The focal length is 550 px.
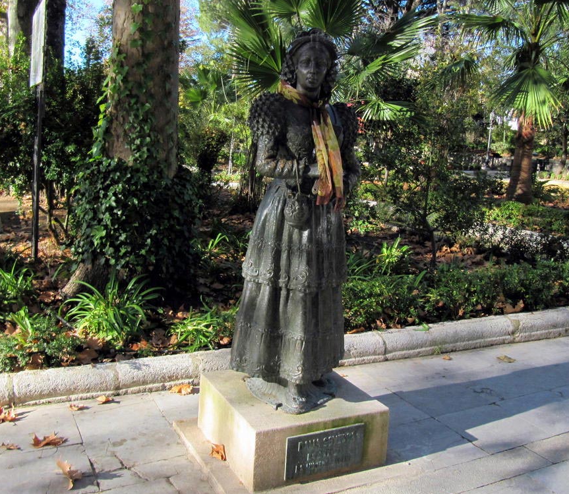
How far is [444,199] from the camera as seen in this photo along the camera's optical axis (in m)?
7.04

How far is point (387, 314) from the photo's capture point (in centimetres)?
579

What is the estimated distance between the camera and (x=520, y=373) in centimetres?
503

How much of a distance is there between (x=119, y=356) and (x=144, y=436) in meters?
1.13

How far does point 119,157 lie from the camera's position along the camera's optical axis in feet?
18.4

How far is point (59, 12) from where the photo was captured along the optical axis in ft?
29.7

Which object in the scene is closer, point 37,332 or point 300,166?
point 300,166

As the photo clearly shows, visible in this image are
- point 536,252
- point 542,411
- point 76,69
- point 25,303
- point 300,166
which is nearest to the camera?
point 300,166

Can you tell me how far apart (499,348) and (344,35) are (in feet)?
15.1

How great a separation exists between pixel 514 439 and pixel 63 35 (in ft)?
29.1

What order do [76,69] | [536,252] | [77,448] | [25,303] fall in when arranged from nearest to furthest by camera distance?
1. [77,448]
2. [25,303]
3. [76,69]
4. [536,252]

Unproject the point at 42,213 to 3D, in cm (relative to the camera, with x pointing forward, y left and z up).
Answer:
(897, 393, 54)

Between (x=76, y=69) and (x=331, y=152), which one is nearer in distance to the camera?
(x=331, y=152)

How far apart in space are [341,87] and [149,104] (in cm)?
350

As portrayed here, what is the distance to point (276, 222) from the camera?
2.96 metres

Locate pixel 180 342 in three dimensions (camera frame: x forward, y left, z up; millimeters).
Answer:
(4939, 926, -852)

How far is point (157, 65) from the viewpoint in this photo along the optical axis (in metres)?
5.56

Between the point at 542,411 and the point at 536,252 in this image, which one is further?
the point at 536,252

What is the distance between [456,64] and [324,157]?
9107 mm

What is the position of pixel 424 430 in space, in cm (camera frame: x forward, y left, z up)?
(382, -97, -127)

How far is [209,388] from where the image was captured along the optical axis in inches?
136

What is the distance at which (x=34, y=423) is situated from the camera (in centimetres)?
374

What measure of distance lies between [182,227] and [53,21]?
529 cm
